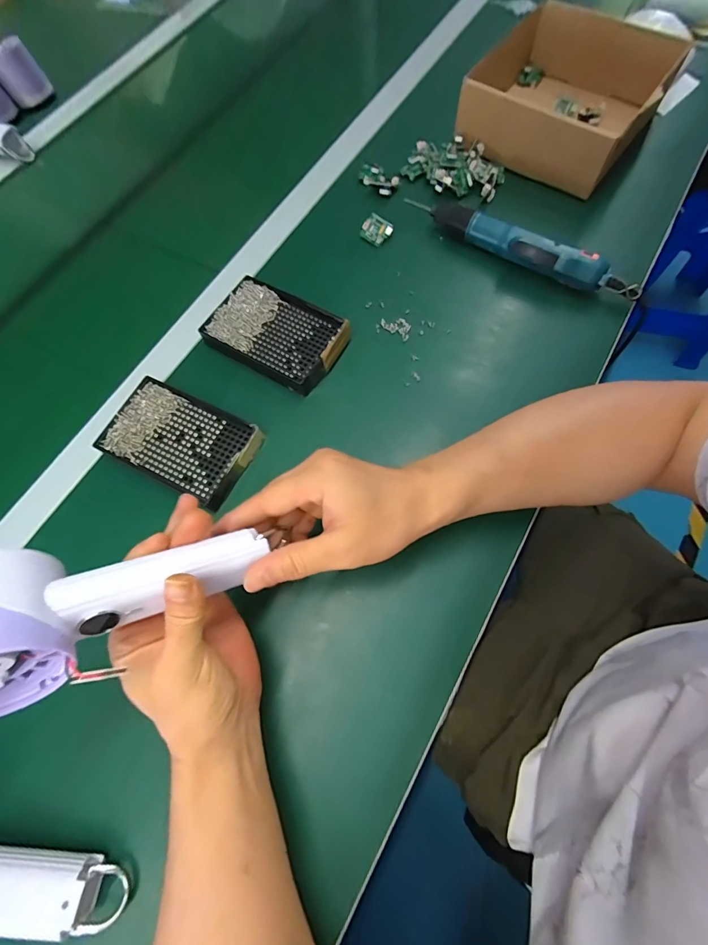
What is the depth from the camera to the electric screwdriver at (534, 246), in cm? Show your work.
Edges: (406, 202), (639, 288)
Real span parallel to the image plane ≈ 27.4 cm
Span in pixels = sqrt((639 - 406)^2 + (288 - 202)^2) = 248 px
Focal length ≈ 400 px
Depth = focal length * real span / span in pixels = 400 * 27.4 / 248 = 44.2 cm
